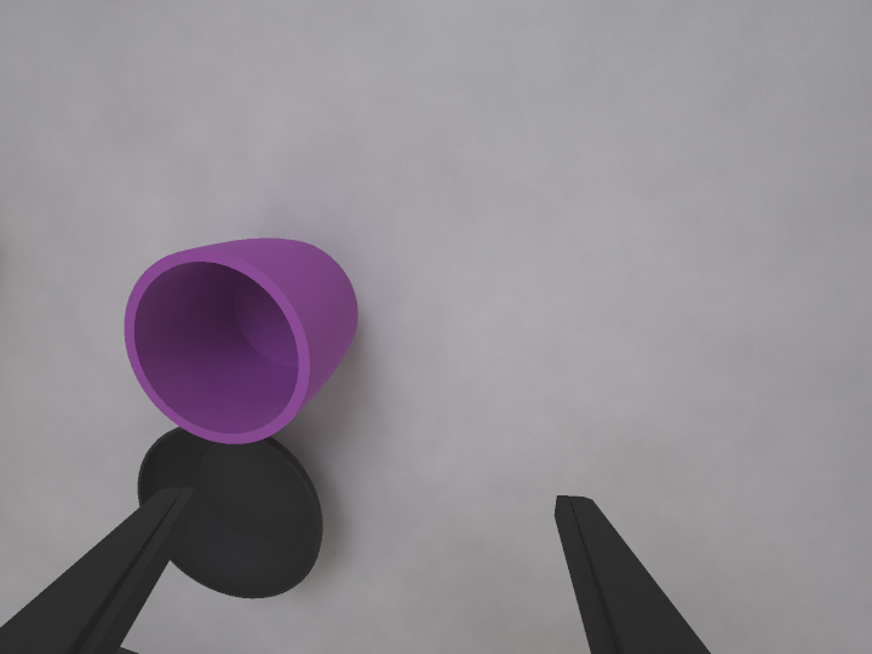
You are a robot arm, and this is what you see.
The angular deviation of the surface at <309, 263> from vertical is 4 deg.
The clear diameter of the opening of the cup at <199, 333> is 54 mm.
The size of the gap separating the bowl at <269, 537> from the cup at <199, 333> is 13 mm.
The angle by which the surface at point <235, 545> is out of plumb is 47 deg.
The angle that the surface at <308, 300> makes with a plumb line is 1 deg.
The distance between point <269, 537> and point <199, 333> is 100 mm.
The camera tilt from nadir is 20 deg.
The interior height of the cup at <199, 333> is 50 mm.
